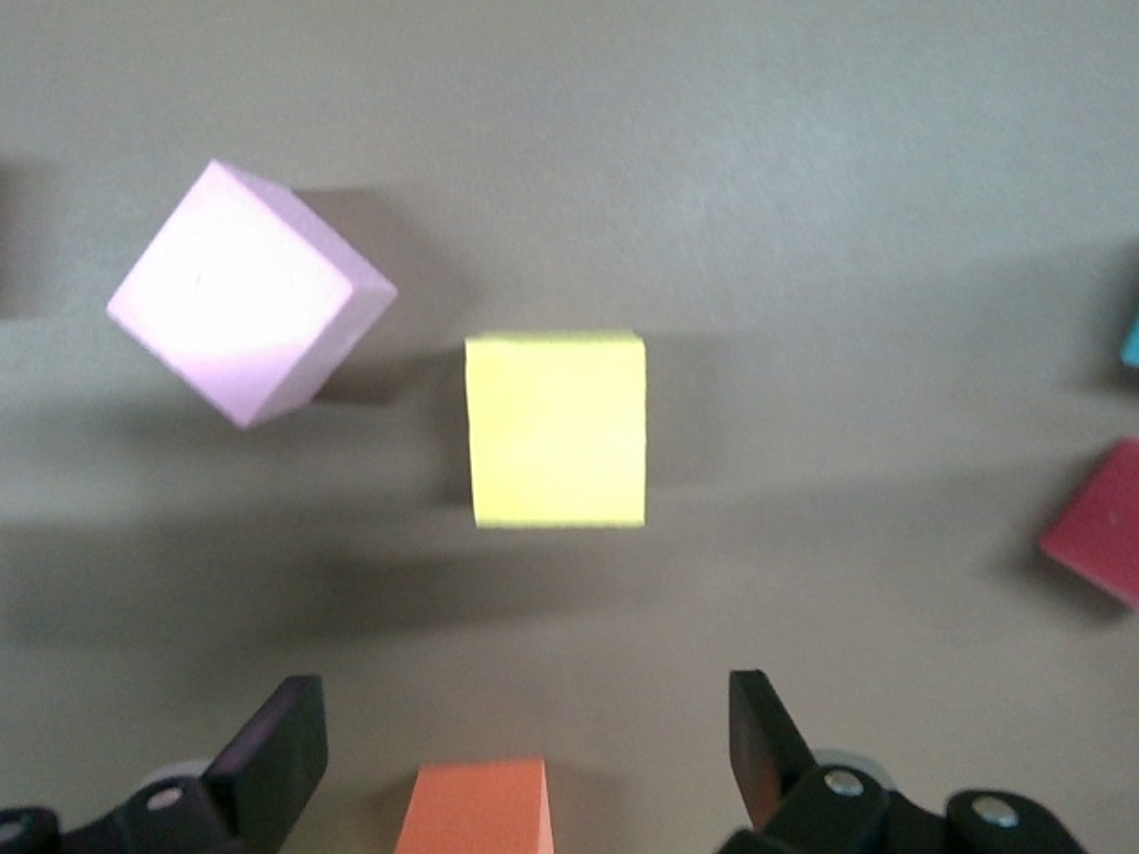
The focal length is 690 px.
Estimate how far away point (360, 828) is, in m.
0.328
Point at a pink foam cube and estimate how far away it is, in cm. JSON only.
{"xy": [246, 294], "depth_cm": 22.4}
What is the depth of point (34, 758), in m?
0.323
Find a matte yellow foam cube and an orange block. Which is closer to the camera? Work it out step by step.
Matte yellow foam cube: at (556, 401), depth ≈ 23.1 cm
Orange block: at (484, 808), depth ≈ 29.4 cm
Comparison: 23.1 < 29.4
Answer: matte yellow foam cube
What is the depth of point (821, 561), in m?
0.303
